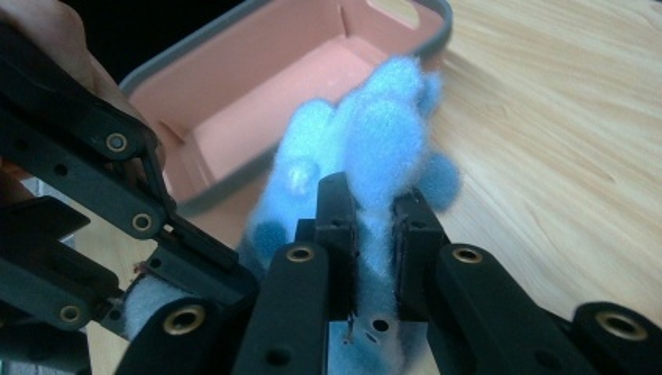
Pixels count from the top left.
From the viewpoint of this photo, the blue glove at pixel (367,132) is three inches away.
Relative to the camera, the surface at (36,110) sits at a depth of three inches.
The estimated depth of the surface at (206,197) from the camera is nine inches.
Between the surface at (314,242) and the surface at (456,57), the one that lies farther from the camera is the surface at (456,57).
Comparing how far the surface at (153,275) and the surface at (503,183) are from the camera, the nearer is the surface at (153,275).
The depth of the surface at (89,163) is three inches.
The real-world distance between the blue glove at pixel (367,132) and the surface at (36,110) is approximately three inches.
